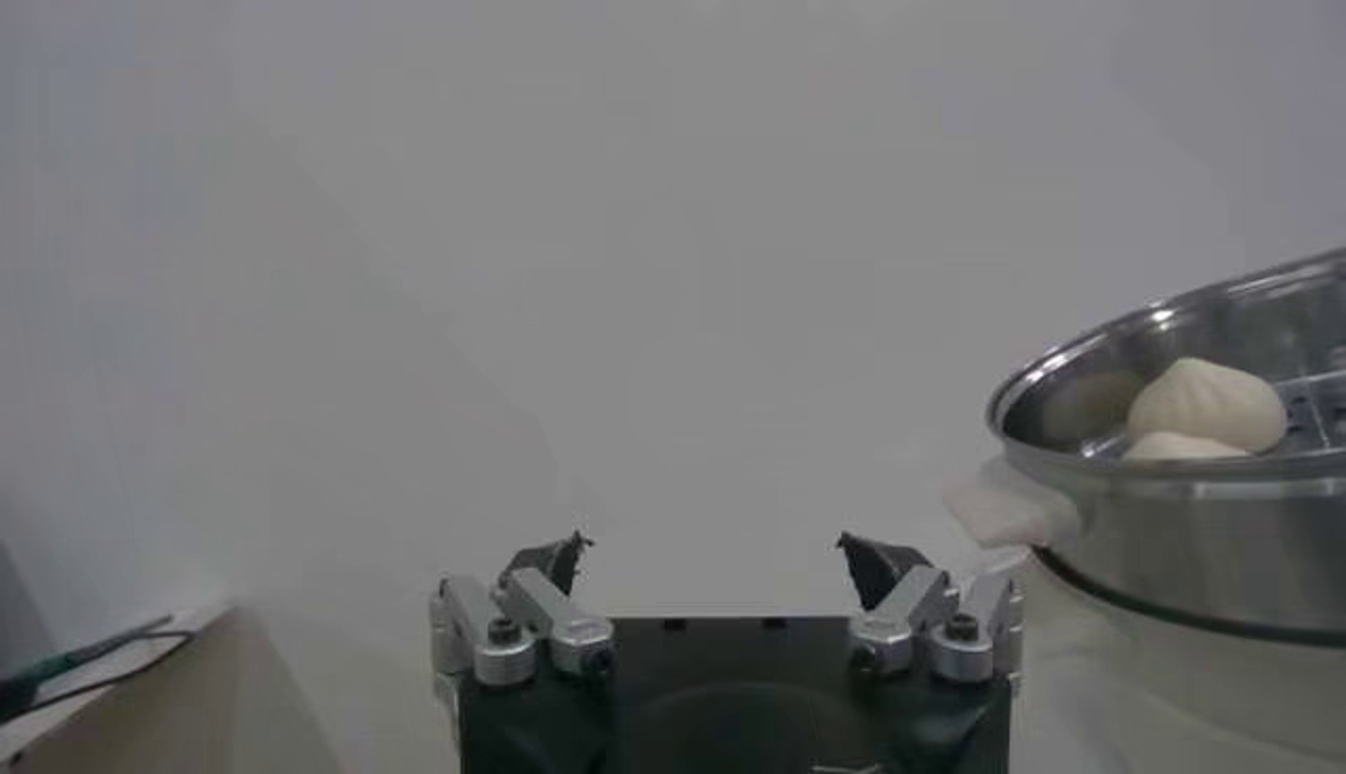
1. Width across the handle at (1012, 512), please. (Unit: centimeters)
4.3 centimeters.
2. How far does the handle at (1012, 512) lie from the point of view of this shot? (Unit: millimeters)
342 millimeters.
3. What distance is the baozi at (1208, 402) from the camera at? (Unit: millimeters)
382 millimeters.
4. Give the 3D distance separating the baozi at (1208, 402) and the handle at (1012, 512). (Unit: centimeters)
14.6 centimeters.
